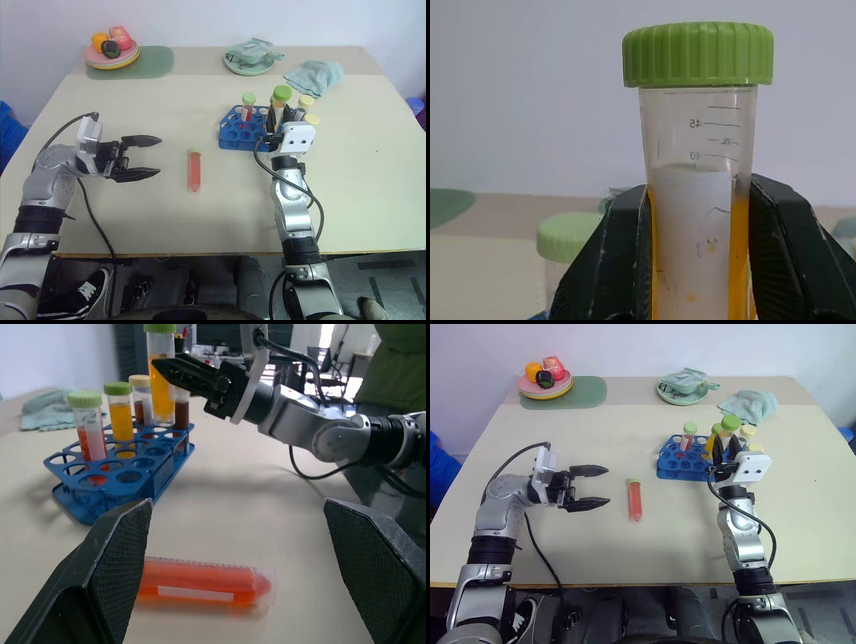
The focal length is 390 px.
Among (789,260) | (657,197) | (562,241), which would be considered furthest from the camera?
(562,241)

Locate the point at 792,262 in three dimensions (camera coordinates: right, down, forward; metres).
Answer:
(0.025, 0.017, 0.064)

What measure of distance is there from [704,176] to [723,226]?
1.2 centimetres

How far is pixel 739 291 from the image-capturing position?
0.092 m

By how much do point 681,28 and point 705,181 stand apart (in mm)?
31

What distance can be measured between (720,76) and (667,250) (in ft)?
0.133

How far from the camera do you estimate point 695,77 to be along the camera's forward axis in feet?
0.249

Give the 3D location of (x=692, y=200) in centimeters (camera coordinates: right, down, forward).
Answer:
(1.1, 0.9, 8.5)

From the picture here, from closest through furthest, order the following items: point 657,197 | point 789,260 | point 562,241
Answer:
1. point 789,260
2. point 657,197
3. point 562,241

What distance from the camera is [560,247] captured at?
168mm

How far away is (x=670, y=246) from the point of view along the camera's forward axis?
89 mm

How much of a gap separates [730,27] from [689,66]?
0.42 inches

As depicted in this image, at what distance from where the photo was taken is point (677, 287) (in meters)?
0.090

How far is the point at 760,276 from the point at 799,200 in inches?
0.73

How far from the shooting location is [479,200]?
0.623 m

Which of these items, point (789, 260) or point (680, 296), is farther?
point (680, 296)

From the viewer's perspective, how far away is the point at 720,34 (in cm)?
7.3

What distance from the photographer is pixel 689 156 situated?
83 mm

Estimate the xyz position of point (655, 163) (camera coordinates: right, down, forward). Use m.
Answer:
(0.003, 0.001, 0.088)

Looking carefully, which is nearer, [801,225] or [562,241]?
[801,225]

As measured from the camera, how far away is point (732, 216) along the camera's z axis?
8.6cm
